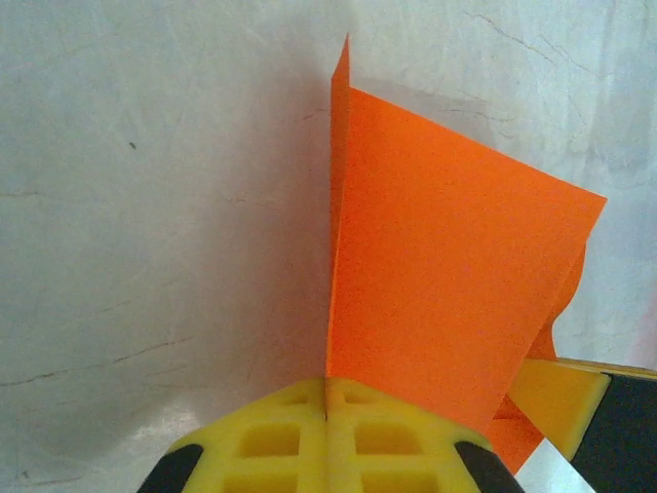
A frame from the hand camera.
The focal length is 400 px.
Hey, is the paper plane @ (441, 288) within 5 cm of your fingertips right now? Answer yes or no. no
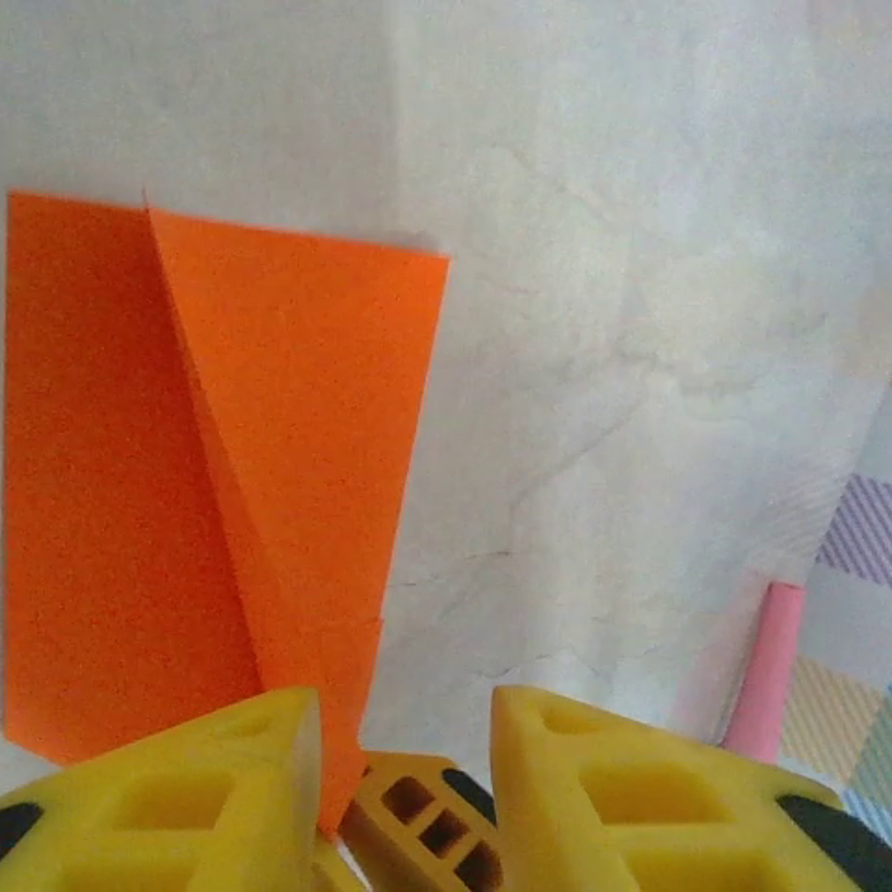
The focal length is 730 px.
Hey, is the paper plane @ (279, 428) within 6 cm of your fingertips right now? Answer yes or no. no
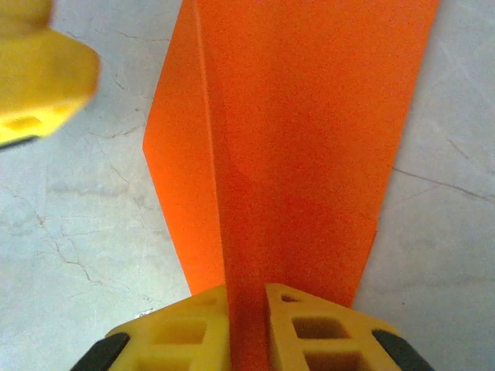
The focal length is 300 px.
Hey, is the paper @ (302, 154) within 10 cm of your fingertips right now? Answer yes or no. yes
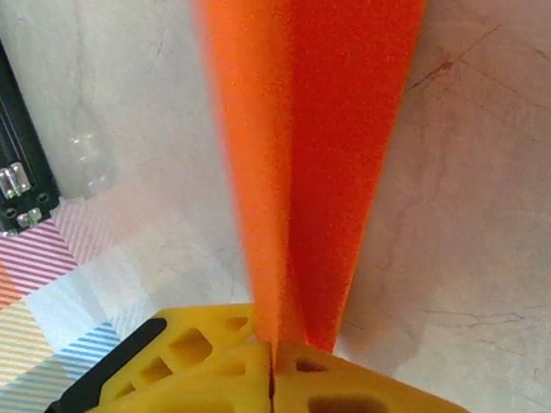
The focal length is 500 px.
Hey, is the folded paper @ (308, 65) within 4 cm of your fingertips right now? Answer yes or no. no
